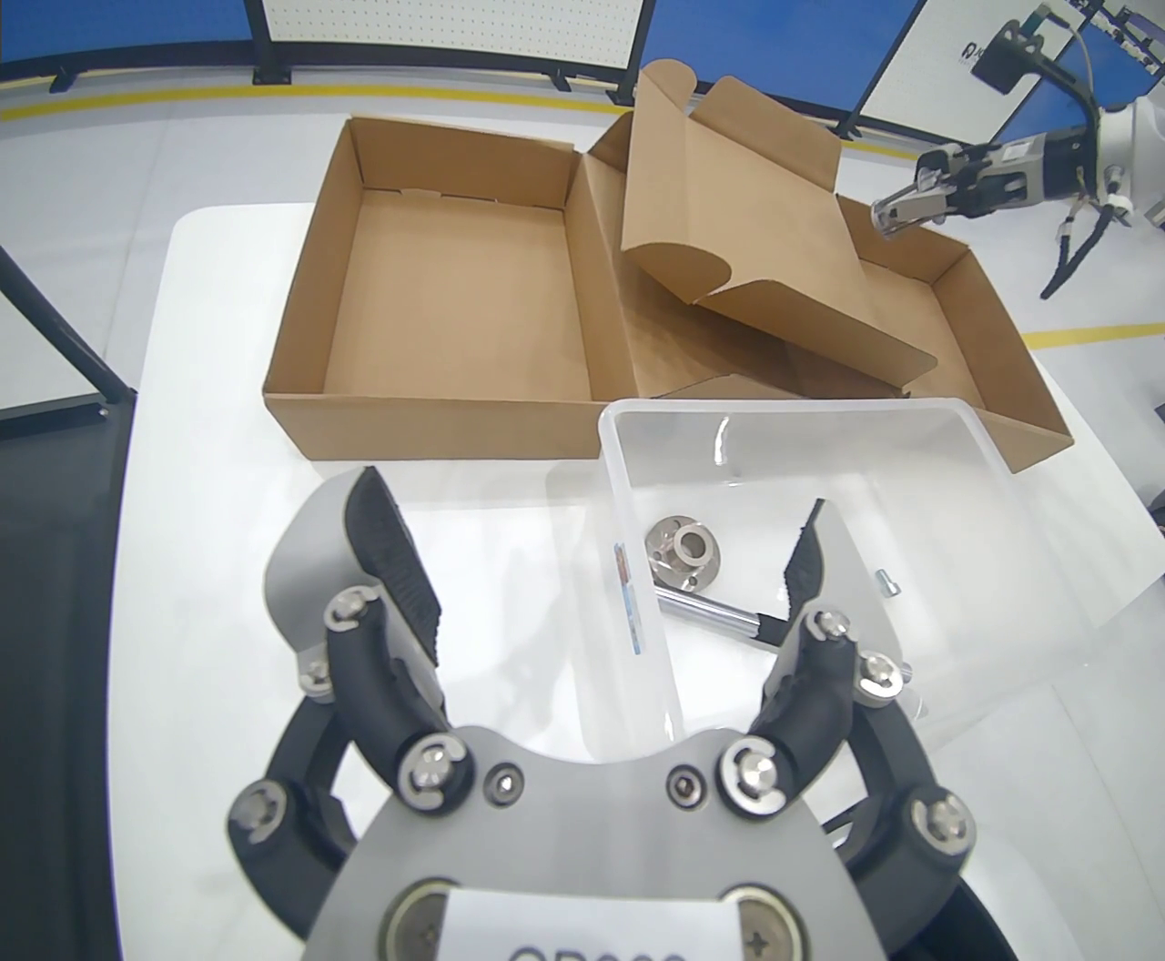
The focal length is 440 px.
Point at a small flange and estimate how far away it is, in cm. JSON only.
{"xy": [683, 548], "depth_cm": 31.8}
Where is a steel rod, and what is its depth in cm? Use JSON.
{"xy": [719, 621], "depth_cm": 30.3}
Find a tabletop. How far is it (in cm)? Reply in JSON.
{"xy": [209, 362], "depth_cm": 31.8}
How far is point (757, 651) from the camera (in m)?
0.308
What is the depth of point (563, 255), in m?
0.438
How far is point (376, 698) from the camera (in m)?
0.073
